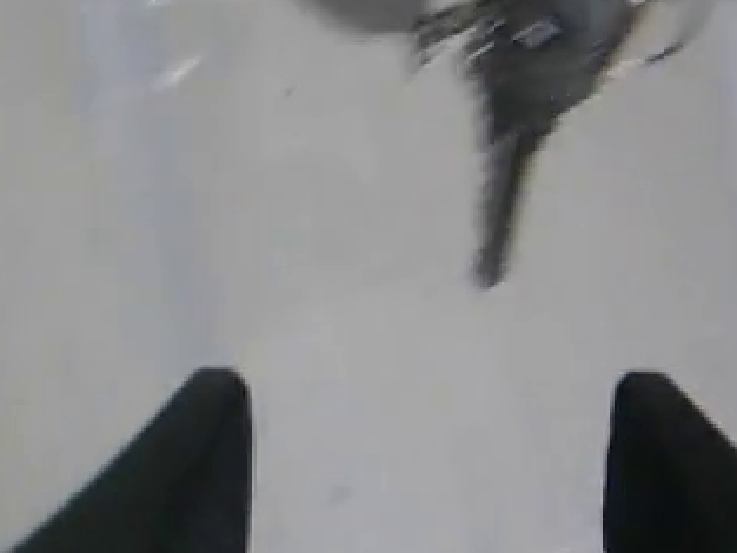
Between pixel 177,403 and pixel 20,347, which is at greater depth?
Pixel 20,347
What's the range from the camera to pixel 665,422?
105mm
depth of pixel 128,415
290mm
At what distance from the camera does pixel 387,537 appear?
309mm
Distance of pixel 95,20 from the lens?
271mm
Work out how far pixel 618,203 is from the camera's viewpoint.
306mm
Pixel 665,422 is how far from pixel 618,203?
208mm
